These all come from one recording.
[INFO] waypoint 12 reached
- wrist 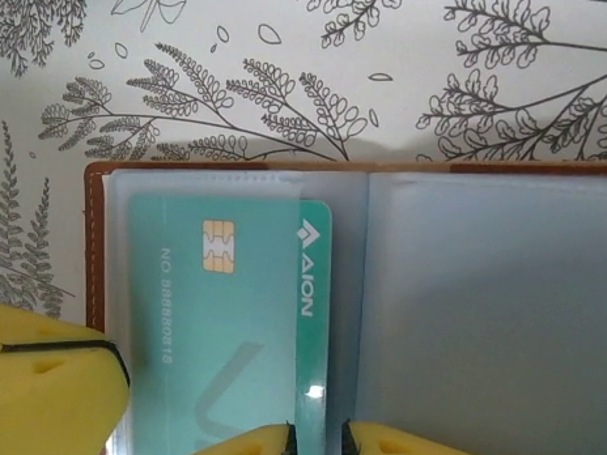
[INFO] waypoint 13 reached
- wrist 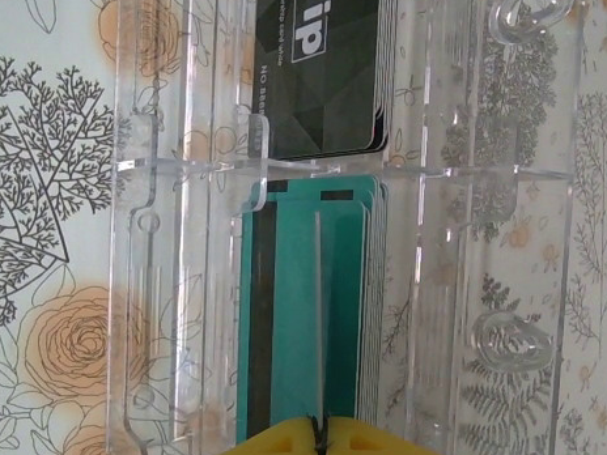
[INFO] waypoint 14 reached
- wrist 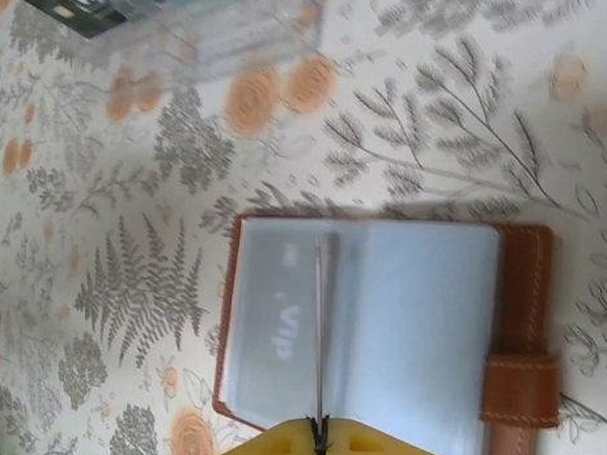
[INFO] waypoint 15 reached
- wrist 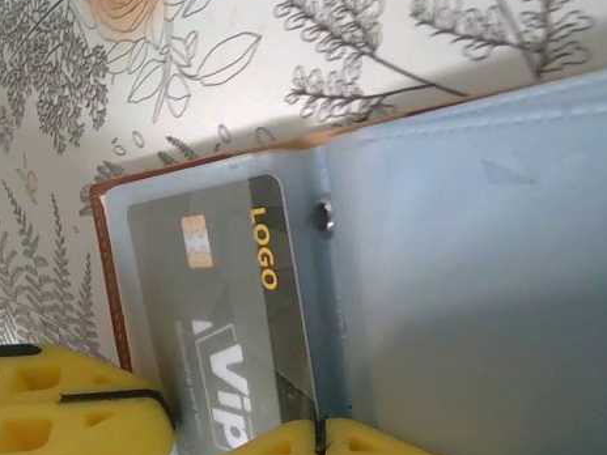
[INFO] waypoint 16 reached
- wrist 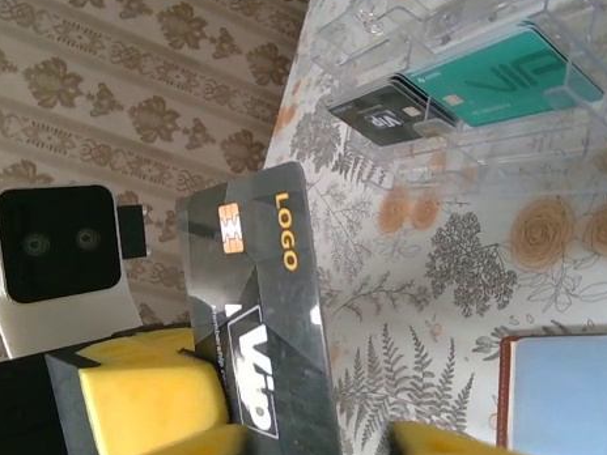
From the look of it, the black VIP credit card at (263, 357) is 0.11 m from the camera.
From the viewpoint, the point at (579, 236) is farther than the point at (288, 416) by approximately 0.15 m.
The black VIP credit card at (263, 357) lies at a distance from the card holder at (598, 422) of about 0.17 m.
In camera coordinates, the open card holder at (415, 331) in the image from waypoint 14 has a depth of 0.18 m.
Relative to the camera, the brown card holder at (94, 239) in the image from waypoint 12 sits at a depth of 0.14 m.
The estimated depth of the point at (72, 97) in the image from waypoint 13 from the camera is 0.17 m.
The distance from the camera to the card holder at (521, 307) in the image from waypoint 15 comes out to 0.07 m.
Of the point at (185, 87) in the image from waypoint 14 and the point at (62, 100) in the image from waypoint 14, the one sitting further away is the point at (62, 100) in the image from waypoint 14.
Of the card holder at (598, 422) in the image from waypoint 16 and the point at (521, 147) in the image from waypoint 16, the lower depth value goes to the card holder at (598, 422) in the image from waypoint 16.
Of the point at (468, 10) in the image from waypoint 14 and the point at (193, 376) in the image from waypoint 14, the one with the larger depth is the point at (193, 376) in the image from waypoint 14.
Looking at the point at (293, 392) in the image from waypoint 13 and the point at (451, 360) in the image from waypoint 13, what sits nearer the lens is the point at (293, 392) in the image from waypoint 13.
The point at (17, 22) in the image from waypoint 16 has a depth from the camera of 0.66 m.
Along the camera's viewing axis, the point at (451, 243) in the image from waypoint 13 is 0.25 m out.
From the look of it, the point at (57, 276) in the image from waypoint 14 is 0.41 m from the camera.
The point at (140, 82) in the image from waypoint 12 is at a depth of 0.14 m.
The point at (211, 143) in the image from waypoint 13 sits 0.19 m from the camera.
